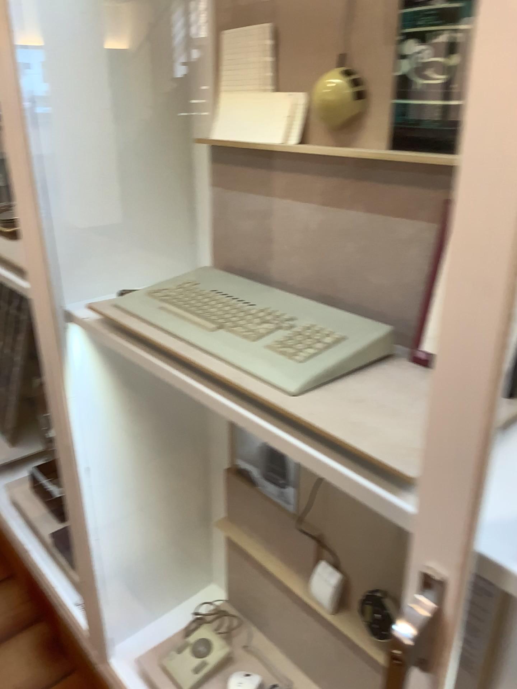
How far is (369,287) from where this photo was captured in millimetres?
938

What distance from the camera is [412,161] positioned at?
28.9 inches

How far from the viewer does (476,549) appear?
0.59 m

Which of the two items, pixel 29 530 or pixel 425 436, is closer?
pixel 425 436

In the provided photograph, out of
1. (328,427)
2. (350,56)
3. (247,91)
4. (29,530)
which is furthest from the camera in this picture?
(29,530)

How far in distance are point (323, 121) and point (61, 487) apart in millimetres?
973

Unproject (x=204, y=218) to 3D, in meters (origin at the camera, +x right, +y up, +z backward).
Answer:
(-0.12, 0.27, -1.29)

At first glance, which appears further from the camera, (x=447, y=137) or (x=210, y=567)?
(x=210, y=567)

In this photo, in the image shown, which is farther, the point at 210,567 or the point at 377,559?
the point at 210,567

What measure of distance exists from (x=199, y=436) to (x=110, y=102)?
0.69 meters

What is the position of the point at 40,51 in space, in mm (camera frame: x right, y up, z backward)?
(-377, 496, -997)

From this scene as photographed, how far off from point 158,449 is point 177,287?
436mm

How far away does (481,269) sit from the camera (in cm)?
56

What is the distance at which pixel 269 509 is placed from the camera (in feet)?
3.58

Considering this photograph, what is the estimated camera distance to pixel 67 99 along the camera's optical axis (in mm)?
1049

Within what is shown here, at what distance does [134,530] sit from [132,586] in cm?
16

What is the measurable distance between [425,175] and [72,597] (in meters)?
1.53

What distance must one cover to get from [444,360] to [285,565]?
20.1 inches

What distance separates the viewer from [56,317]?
1.16m

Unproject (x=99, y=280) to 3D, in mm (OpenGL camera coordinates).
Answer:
(-334, 121, -1218)

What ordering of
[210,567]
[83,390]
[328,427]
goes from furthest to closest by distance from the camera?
1. [210,567]
2. [83,390]
3. [328,427]

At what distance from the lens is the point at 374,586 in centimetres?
116

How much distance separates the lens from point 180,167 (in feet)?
4.25
